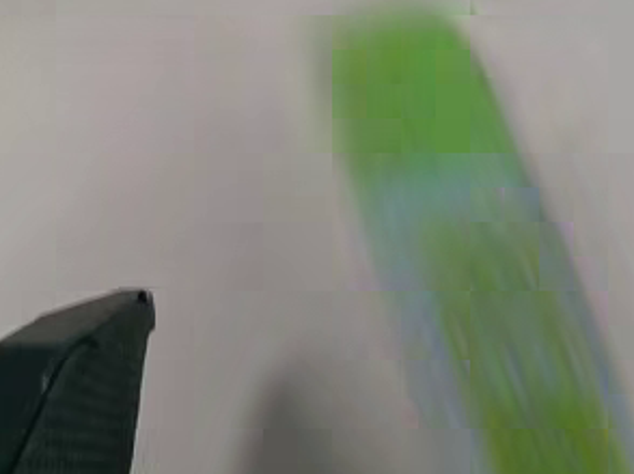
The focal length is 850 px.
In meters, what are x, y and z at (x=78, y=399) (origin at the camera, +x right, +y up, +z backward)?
(-0.021, -0.014, -0.075)

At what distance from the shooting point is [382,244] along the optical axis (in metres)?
0.136

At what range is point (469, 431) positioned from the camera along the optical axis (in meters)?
0.121

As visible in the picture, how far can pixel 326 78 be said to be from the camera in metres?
0.154

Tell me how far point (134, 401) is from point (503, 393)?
0.180 feet

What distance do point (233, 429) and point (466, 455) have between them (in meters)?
0.033

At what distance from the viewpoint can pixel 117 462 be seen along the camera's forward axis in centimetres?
8.7

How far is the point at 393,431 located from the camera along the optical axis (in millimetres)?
121

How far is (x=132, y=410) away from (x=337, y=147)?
65 mm

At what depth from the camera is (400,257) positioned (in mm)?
135

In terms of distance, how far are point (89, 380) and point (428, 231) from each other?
0.238ft

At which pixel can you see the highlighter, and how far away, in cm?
(505, 453), 12.0 cm

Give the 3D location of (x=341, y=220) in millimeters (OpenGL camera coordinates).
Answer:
(4, 3, -138)

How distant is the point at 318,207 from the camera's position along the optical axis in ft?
0.458

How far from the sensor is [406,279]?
0.437ft
